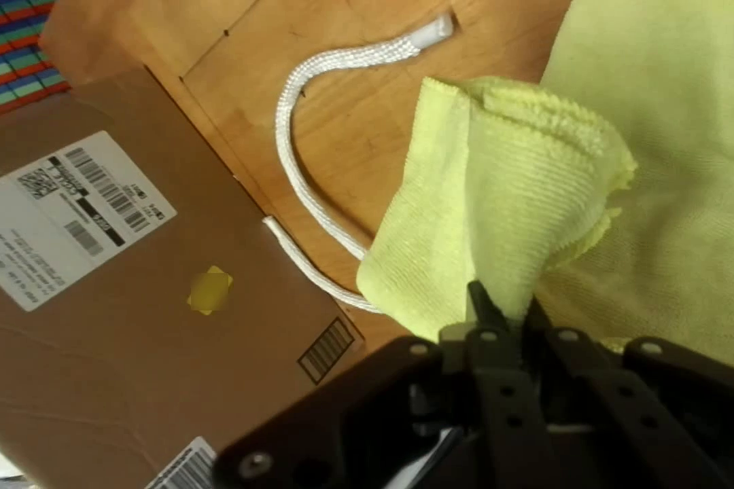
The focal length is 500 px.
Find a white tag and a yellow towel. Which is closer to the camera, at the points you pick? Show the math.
White tag: at (62, 214), depth ≈ 43.5 cm
Yellow towel: at (518, 164), depth ≈ 14.9 cm
Comparison: 14.9 < 43.5
Closer to the camera: yellow towel
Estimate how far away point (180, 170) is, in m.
0.52
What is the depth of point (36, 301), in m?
0.41
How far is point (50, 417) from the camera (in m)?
0.39
